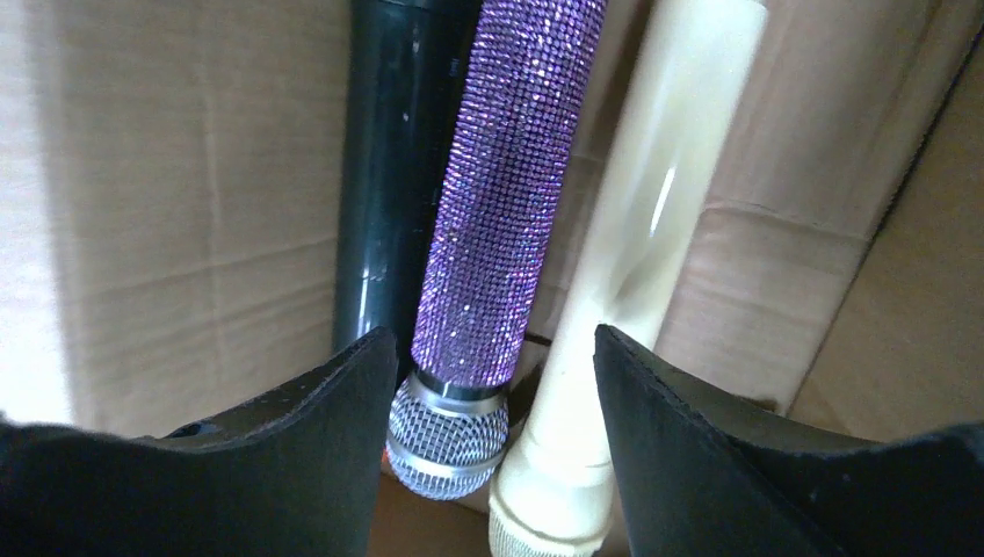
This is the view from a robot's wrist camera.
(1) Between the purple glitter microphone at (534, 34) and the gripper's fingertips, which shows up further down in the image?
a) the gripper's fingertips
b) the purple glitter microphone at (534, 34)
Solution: a
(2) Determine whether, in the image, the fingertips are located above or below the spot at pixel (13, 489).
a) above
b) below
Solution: a
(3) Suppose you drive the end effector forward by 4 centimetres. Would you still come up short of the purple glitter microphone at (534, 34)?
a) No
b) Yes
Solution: b
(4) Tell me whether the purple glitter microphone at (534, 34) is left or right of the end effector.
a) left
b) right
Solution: b
